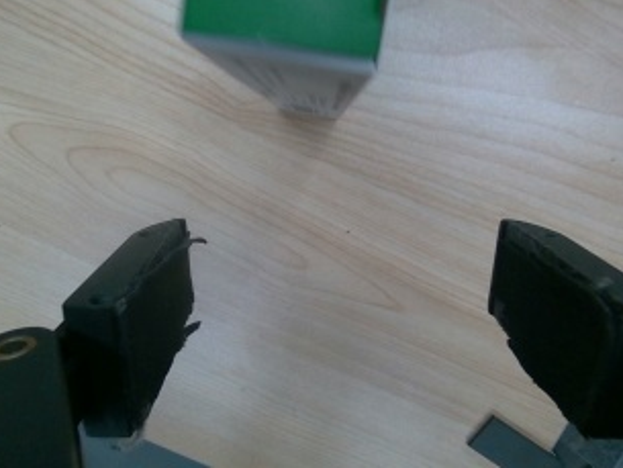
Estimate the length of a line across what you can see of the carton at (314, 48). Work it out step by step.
Real size ≈ 2.7 cm
Edge pixels: (195, 48), (380, 48)
Size in the image = 380 - 195 = 185 px
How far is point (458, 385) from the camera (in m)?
0.218
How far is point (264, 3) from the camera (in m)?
0.059
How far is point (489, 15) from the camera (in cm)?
18.7
